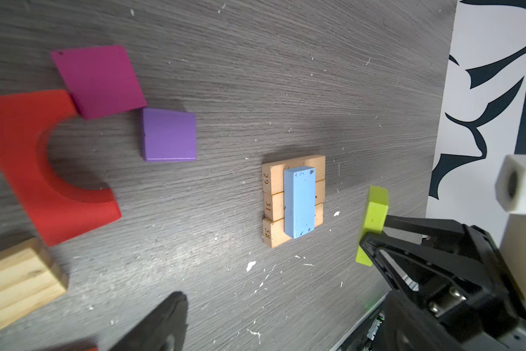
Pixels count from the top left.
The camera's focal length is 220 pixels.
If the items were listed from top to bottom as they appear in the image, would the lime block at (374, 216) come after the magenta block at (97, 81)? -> Yes.
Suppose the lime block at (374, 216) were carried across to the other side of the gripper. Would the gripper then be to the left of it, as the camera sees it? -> No.
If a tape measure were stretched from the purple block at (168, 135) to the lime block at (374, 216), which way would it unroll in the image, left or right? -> Right.
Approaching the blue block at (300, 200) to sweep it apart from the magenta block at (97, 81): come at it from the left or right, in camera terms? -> Left.
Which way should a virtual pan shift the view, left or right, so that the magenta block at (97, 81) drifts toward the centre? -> Left.
